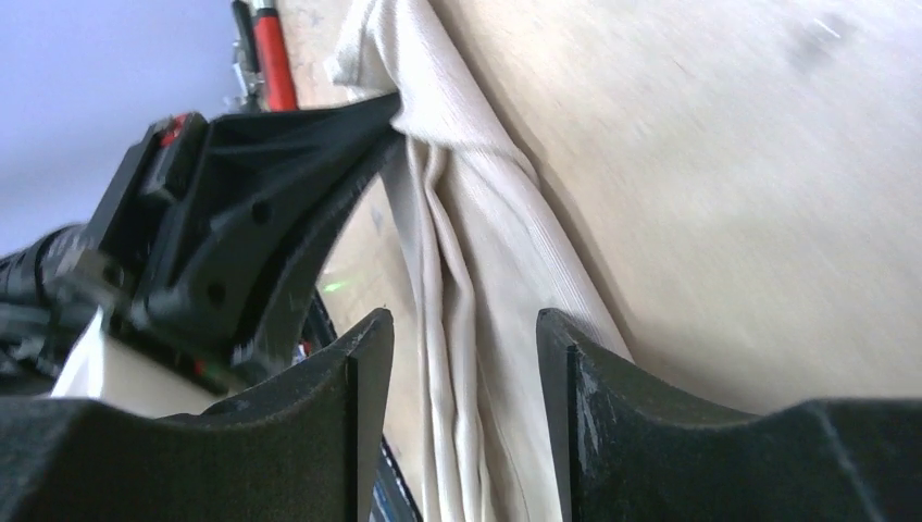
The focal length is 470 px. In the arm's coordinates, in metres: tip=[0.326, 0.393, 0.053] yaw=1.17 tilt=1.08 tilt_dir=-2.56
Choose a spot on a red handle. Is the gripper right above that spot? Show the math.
Red handle: pixel (266, 26)
Spot straight below the gripper: (537, 295)
Offset right in the image ≈ -0.306 m
Offset up in the image ≈ 0.108 m
Image right, in the arm's axes = (cos(yaw), sin(yaw)) = (cos(1.17), sin(1.17)) = (0.390, 0.921)
Image up, in the arm's axes = (-sin(yaw), cos(yaw)) = (-0.921, 0.390)
Move = offset right × image right + offset up × image up = -0.306 × (0.390, 0.921) + 0.108 × (-0.921, 0.390) = (-0.219, -0.240) m
New position = tip + move = (0.326, 0.393) + (-0.219, -0.240) = (0.107, 0.153) m
Distance to move = √((-0.219)² + (-0.240)²) = 0.325 m
Lined up (within 0.02 m)? 0.325 ≥ 0.02, so no
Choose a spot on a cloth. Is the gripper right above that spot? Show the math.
Cloth: pixel (494, 266)
Spot straight below the gripper: (537, 295)
Offset right in the image ≈ -0.027 m
Offset up in the image ≈ 0.002 m
Image right, in the arm's axes = (cos(yaw), sin(yaw)) = (cos(1.17), sin(1.17)) = (0.390, 0.921)
Image up, in the arm's axes = (-sin(yaw), cos(yaw)) = (-0.921, 0.390)
Move = offset right × image right + offset up × image up = -0.027 × (0.390, 0.921) + 0.002 × (-0.921, 0.390) = (-0.012, -0.024) m
New position = tip + move = (0.326, 0.393) + (-0.012, -0.024) = (0.314, 0.369) m
Distance to move = √((-0.012)² + (-0.024)²) = 0.027 m
Lined up (within 0.02 m)? 0.027 ≥ 0.02, so no
